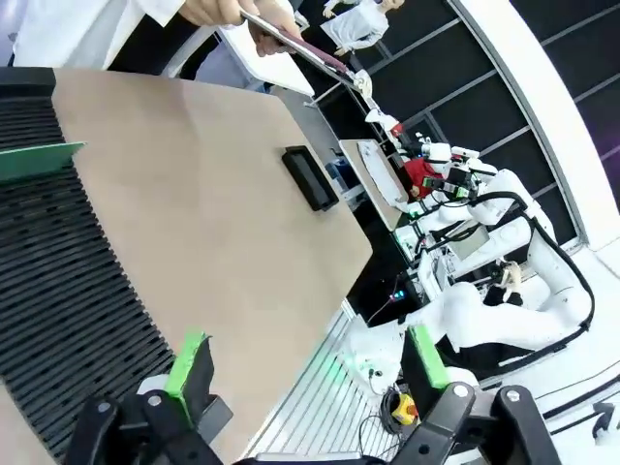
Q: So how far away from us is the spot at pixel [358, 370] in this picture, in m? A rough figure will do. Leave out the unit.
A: 0.9
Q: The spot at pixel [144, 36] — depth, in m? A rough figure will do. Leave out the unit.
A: 0.5
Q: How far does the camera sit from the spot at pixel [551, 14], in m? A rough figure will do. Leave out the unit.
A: 3.1
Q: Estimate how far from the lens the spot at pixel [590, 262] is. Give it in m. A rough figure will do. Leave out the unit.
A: 3.7
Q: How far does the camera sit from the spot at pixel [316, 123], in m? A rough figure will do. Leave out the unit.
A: 4.6
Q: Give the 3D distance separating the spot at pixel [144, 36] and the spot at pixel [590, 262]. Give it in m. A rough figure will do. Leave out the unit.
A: 5.2
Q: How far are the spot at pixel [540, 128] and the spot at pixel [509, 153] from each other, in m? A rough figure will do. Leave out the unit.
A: 0.6
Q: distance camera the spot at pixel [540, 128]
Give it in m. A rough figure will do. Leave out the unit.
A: 3.7
